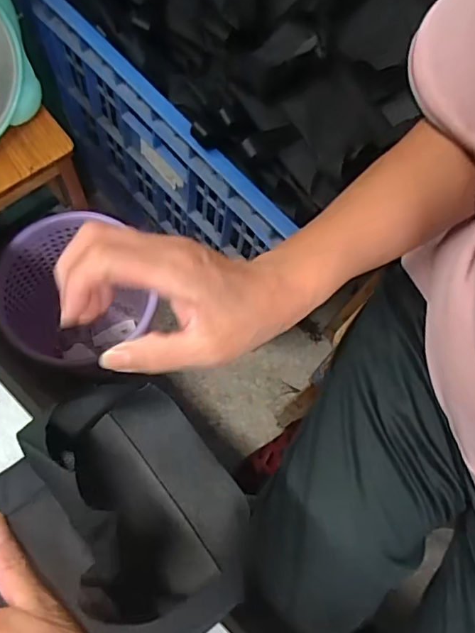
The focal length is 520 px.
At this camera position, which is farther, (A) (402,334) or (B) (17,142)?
(B) (17,142)

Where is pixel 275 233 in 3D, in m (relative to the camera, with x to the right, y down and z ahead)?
(0.045, -0.109, 0.726)

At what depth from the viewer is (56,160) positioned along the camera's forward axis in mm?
757

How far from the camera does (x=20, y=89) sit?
703 millimetres

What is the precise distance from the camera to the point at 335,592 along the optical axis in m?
0.399

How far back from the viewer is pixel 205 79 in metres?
0.760

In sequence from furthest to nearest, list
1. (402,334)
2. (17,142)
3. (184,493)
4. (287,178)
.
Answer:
(17,142), (287,178), (402,334), (184,493)

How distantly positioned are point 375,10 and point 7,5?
48.2 cm

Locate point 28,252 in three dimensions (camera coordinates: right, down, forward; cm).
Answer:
(-37.2, -10.8, 88.6)

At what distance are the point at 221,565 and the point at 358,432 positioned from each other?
188 mm

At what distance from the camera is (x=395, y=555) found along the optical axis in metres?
0.424

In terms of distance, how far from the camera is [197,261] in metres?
0.290

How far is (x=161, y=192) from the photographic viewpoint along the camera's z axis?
95.5 cm

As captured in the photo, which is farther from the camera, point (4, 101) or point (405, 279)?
point (4, 101)

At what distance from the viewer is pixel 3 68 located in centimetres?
67.2

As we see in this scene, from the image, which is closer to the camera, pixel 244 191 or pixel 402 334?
pixel 402 334

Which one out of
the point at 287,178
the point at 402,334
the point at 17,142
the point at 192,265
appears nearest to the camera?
the point at 192,265

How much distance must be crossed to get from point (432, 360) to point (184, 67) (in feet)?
1.818

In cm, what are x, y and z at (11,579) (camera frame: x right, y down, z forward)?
(-13.0, 15.1, 27.2)

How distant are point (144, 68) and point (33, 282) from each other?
1.298 feet

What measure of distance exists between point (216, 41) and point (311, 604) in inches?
27.89

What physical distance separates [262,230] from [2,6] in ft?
1.417

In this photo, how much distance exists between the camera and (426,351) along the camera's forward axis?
1.440ft
